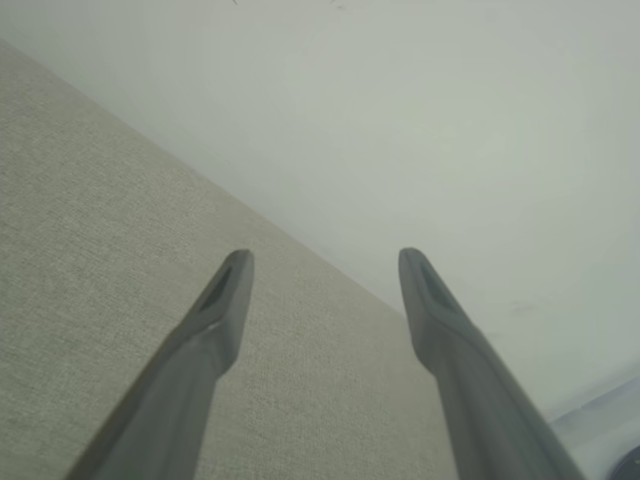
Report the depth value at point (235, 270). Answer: 99 mm
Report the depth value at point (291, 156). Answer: 606 mm
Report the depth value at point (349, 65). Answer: 540 mm
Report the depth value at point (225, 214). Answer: 414 mm
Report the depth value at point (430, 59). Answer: 542 mm
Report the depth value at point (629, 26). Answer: 532 mm
